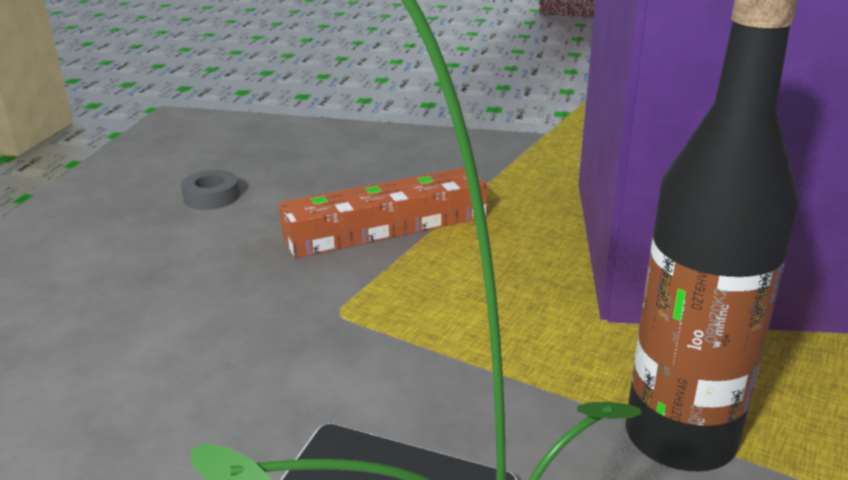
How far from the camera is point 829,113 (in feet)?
1.874

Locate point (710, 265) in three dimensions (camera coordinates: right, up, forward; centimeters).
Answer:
(16.1, -1.4, 45.6)

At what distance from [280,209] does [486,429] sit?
0.327 m

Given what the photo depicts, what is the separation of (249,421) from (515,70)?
2886mm

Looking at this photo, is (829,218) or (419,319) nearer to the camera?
(829,218)

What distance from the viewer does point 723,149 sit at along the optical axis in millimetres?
438

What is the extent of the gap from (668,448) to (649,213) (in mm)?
183

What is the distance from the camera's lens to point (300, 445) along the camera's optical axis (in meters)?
0.554

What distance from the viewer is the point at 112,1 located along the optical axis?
4402mm

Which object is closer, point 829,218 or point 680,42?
point 680,42

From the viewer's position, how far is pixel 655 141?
1.947ft

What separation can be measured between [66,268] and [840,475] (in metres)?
0.660

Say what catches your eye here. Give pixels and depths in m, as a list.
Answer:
- box (376,212): 0.781 m

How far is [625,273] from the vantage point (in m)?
0.651

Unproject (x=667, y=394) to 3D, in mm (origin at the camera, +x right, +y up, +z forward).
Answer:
(153, -97, 509)

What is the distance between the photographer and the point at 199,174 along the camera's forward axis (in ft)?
2.928

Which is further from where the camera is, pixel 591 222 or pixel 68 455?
pixel 591 222

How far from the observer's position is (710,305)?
0.467 m
